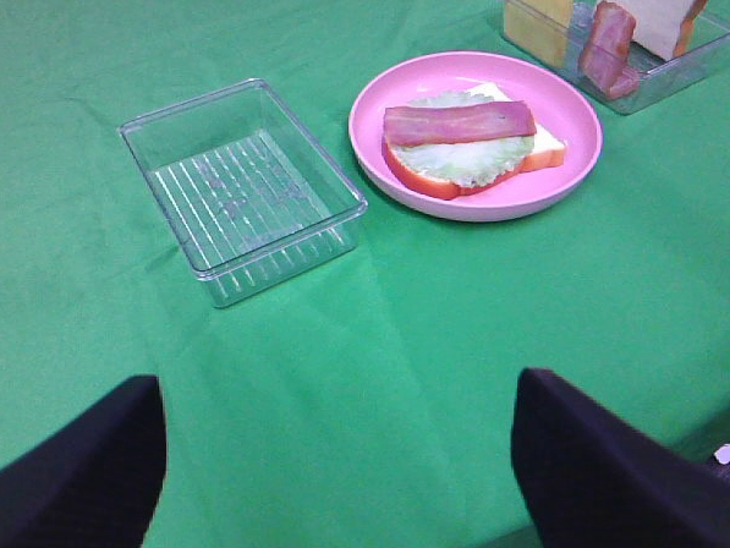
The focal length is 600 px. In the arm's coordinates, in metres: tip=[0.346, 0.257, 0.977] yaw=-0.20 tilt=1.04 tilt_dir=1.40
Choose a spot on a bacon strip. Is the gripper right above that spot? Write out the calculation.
Bacon strip: at (407, 126)
Going straight down, the gripper lands: below the image
Offset right in the image: about 0.056 m
Offset up in the image: about 0.356 m
Image right, in the arm's axes = (cos(yaw), sin(yaw)) = (cos(-0.20), sin(-0.20)) = (0.980, -0.199)
Image up, in the arm's axes = (-sin(yaw), cos(yaw)) = (0.199, 0.980)
Move = offset right * image right + offset up * image up = 0.056 * (0.980, -0.199) + 0.356 * (0.199, 0.980) = (0.126, 0.338) m
Target = tip + move = (0.346, 0.257) + (0.126, 0.338) = (0.472, 0.595) m
Distance to move = sqrt(0.126^2 + 0.338^2) = 0.361 m
Lined up (within 0.02 m)? 0.361 >= 0.02, so no
